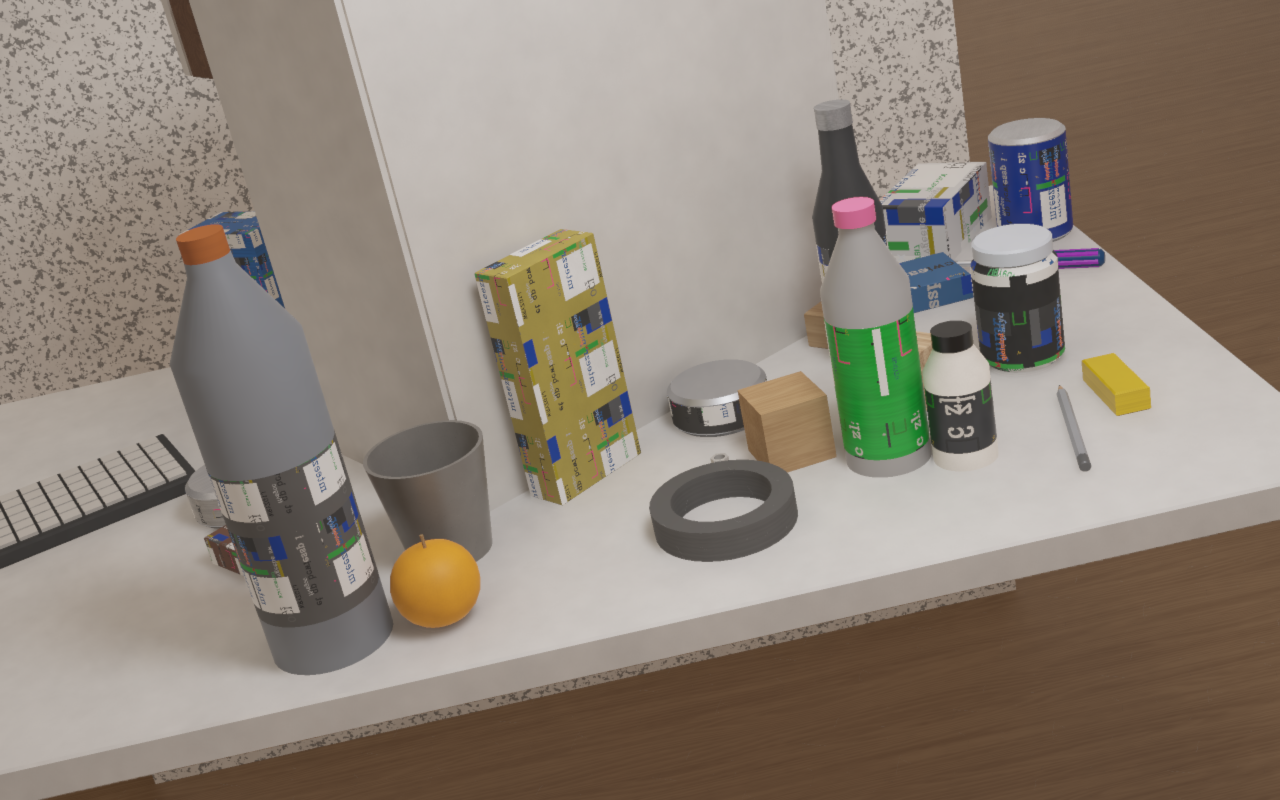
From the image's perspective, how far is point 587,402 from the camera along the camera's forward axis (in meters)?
1.219

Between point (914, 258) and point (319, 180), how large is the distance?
2.047 ft

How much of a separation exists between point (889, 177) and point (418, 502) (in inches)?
39.61

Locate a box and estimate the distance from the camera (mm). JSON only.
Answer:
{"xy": [936, 209], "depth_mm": 1495}

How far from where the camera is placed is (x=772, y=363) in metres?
1.387

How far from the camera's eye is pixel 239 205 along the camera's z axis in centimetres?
186.1

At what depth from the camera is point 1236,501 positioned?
41.21 inches

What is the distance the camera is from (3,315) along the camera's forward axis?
6.183 ft

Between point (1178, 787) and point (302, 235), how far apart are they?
46.87 inches

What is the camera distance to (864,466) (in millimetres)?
1162

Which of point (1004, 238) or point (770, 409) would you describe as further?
point (1004, 238)

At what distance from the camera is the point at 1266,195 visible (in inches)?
132.77

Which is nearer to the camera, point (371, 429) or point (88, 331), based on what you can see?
point (371, 429)

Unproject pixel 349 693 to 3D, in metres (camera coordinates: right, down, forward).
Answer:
(-0.196, 0.198, 1.035)

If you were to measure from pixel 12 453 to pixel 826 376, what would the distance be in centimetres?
82.7

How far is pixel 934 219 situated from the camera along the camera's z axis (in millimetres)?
1501

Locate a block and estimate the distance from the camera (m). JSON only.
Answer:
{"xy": [1116, 384], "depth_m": 1.177}

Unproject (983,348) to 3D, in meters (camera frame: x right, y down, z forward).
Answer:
(0.287, -0.043, 1.285)
